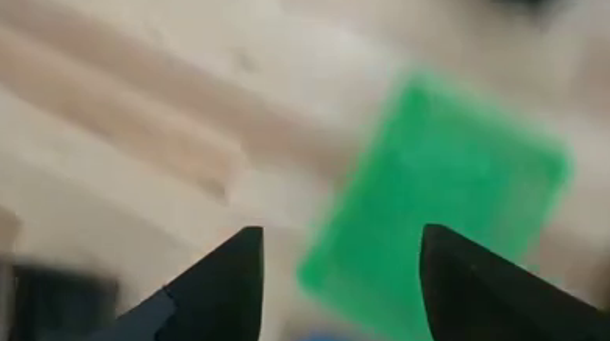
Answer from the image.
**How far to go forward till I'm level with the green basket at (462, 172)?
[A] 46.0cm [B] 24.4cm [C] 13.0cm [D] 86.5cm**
B

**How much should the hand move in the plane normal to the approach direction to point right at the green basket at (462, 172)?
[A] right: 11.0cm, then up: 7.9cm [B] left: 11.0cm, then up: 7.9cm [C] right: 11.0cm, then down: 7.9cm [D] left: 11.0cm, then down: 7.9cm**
C

